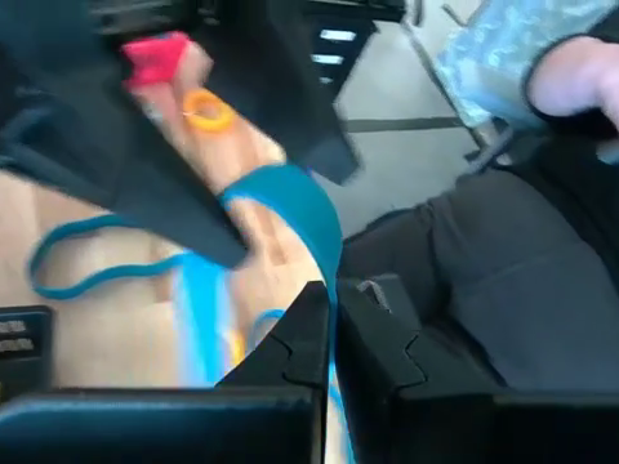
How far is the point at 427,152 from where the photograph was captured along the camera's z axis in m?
1.876

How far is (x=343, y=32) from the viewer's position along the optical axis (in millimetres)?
607

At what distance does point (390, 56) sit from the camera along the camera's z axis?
7.131 feet

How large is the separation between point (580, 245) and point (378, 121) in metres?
1.405

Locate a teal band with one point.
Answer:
(306, 226)

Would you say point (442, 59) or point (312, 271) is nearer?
point (312, 271)

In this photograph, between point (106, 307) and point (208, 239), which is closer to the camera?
point (208, 239)

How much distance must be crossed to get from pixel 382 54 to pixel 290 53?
7.289 ft

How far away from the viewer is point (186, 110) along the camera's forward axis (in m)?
0.404

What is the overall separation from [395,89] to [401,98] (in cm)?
6.0

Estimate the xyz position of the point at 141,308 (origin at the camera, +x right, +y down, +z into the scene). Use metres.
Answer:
(-0.124, 0.056, 0.301)

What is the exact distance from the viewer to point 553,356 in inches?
21.03

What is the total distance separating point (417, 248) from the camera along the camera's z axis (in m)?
0.673

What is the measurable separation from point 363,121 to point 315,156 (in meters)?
1.754

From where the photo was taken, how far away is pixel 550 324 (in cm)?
53.8

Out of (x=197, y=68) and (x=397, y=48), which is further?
(x=397, y=48)

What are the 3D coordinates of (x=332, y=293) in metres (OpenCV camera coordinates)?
(0.005, 0.014, 0.094)

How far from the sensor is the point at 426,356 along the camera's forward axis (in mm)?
68
